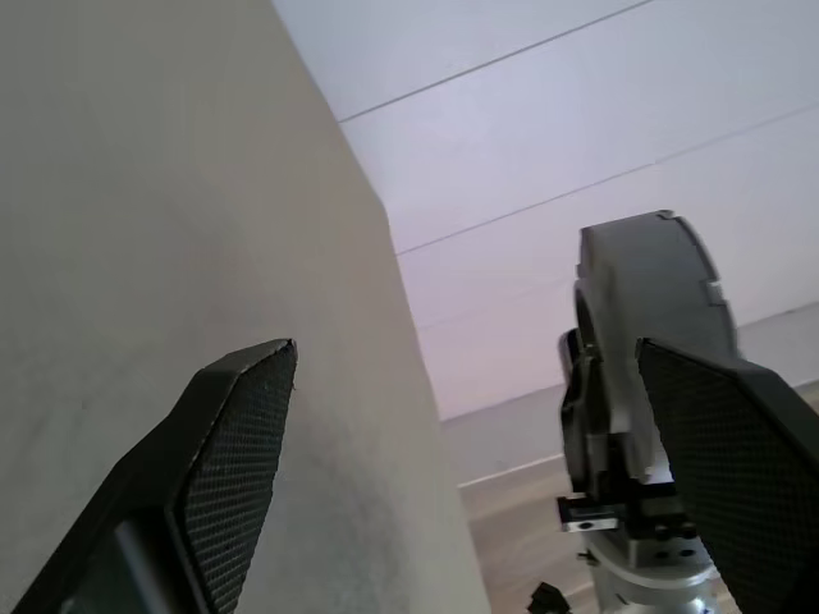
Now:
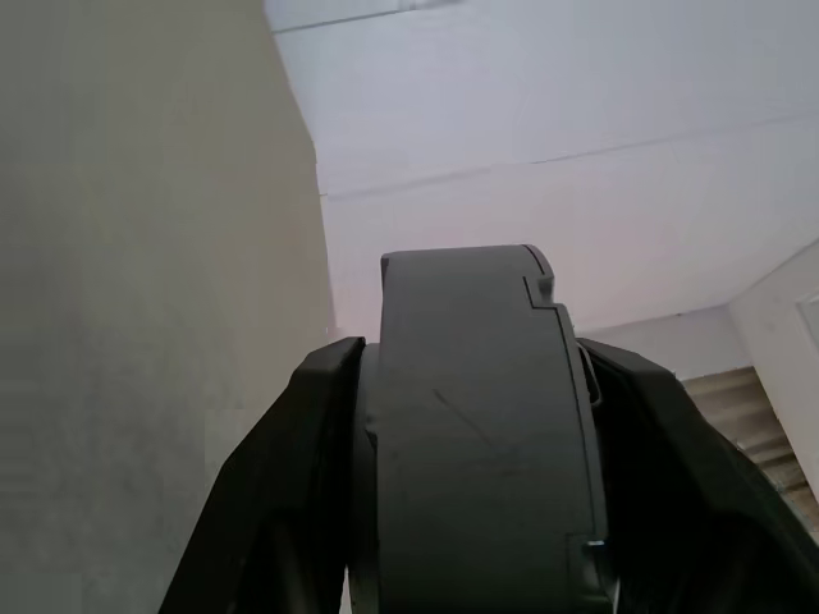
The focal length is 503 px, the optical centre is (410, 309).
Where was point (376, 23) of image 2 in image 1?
[424, 98]
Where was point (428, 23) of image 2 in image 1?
[468, 88]
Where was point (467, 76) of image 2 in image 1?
[512, 124]
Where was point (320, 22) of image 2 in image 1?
[376, 107]
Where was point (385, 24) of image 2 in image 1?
[432, 97]
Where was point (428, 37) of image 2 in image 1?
[470, 100]
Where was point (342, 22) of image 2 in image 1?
[394, 103]
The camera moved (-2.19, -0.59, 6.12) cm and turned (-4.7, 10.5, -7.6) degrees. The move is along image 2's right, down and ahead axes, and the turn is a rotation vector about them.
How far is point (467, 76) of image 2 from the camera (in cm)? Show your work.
Match in image 1: (512, 124)
Lens distortion: small
Corrected for the turn = (512, 124) rotated by (4.7, -10.5, 7.6) degrees = (447, 90)
Shift in x = 447 − 467 = -20 px
Pixels from centre = 447 − 410 = 37 px
Depth = (focal length × move right − pixels from centre × move ahead) ÷ shift = (503 × (-2.19) − 37 × 6.12) ÷ (-20) = (-1101.57 − 226.44) ÷ (-20) = -1328.01 ÷ (-20) = 66.4 cm
